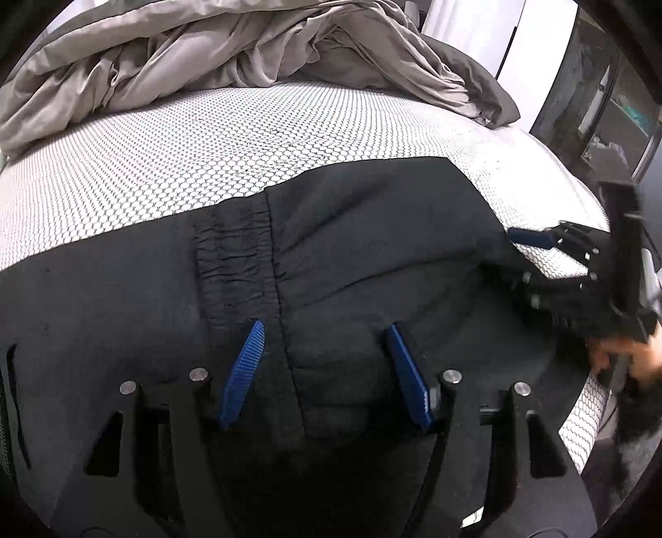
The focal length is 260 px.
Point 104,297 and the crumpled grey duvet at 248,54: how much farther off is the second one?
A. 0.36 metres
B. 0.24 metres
B
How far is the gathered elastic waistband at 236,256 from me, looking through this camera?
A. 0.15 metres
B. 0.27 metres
A
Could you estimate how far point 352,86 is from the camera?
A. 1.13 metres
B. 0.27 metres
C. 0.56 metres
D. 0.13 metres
C
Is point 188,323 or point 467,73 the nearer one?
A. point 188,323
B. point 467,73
A
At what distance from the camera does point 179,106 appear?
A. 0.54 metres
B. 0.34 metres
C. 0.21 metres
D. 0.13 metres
B
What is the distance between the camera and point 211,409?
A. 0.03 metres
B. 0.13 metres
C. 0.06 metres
C
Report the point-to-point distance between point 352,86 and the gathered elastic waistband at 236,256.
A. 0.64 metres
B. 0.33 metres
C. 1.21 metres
A
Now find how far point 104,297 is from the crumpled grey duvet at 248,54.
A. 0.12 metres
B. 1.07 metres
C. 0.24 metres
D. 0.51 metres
D
